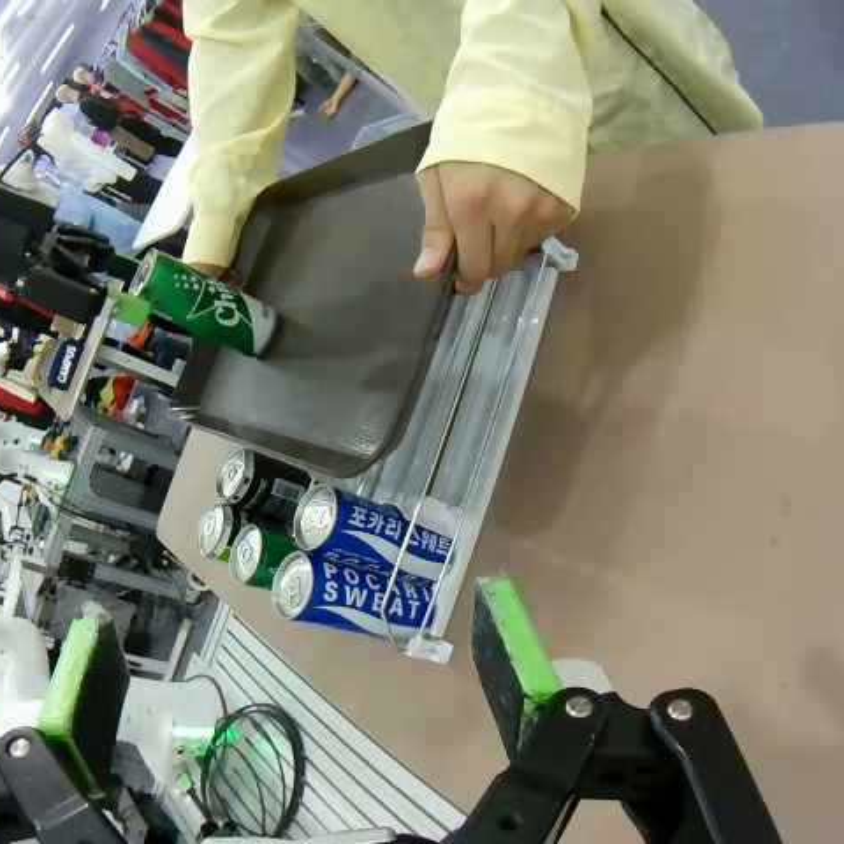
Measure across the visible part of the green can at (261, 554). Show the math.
True span ≈ 4.8 cm
Endpoints: (252, 584), (270, 531)
Span in pixels = √((270 − 252)² + (584 − 531)²) = 56 px
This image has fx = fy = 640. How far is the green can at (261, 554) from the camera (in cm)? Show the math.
Distance from the camera = focal length × true span / span in pixels = 640 × 4.8 / 56 = 54.9 cm
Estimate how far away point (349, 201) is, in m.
0.59
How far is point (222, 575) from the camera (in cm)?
85.9
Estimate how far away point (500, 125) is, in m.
0.35
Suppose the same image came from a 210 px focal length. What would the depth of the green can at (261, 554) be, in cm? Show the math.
Distance from the camera = focal length × true span / span in pixels = 210 × 4.8 / 56 = 18.0 cm
